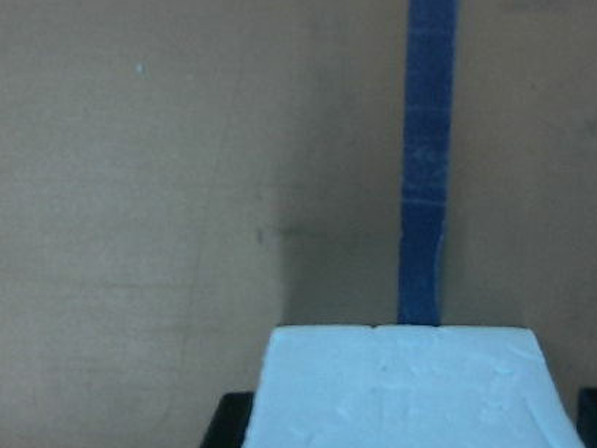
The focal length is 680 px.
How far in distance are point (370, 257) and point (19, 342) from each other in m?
0.087

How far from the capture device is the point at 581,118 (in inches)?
5.43

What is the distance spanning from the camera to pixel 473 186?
0.479 feet

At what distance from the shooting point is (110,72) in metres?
0.146

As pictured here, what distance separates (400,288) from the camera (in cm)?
15.7

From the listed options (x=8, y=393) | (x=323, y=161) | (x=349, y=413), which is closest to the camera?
(x=349, y=413)

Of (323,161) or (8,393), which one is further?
(8,393)

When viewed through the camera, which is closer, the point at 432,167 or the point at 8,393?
the point at 432,167

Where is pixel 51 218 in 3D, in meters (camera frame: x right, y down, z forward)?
(-0.055, -0.002, 0.160)

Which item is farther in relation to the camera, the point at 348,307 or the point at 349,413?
the point at 348,307

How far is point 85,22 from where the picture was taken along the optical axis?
0.143 metres

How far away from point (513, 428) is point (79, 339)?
4.09 inches

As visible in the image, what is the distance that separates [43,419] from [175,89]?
9.3 cm

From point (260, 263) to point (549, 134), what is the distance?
71 mm

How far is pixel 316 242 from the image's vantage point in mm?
155

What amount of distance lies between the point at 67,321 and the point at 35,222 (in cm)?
2.6

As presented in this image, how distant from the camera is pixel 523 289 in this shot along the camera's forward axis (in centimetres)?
15.4

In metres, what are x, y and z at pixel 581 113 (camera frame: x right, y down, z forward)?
(0.060, -0.023, 0.137)

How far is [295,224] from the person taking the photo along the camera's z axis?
0.154 meters

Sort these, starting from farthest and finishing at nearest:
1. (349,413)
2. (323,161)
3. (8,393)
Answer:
(8,393)
(323,161)
(349,413)

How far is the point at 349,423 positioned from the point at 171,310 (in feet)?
0.195

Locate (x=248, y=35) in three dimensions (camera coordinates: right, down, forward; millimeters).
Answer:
(-10, -39, 140)

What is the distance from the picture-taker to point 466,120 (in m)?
0.141
